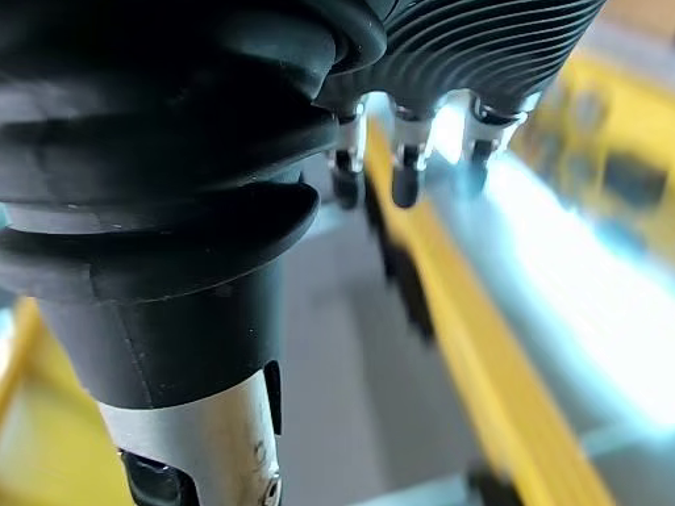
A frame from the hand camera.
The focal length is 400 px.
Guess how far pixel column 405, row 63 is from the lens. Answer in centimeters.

about 9.4 cm

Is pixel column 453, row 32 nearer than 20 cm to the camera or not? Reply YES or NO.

YES

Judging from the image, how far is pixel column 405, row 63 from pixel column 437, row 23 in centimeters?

about 1.4 cm

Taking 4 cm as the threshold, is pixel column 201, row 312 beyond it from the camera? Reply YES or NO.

YES

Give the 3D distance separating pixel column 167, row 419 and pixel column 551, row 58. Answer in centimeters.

about 11.8 cm

